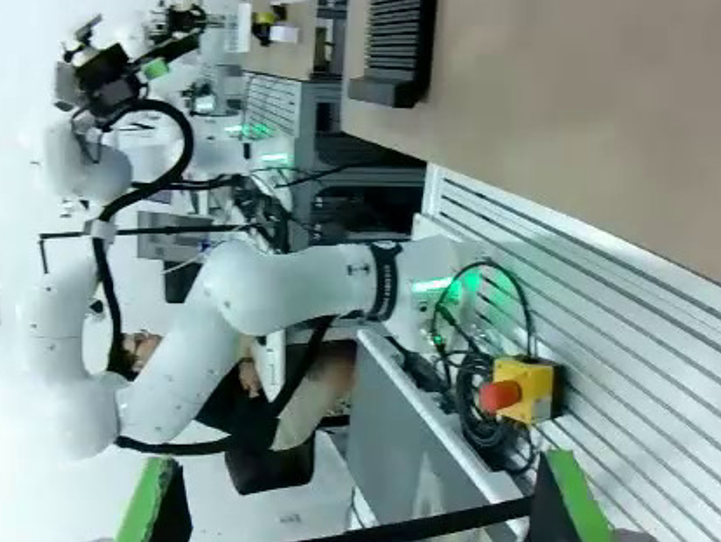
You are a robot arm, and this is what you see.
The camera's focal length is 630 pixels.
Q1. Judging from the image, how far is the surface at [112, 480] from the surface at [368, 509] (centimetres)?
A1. roughly 263 cm

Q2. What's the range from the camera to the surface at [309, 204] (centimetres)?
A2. roughly 207 cm

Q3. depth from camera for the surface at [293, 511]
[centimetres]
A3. roughly 315 cm

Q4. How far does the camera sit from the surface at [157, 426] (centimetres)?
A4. roughly 91 cm

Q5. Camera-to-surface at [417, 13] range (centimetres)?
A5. roughly 76 cm

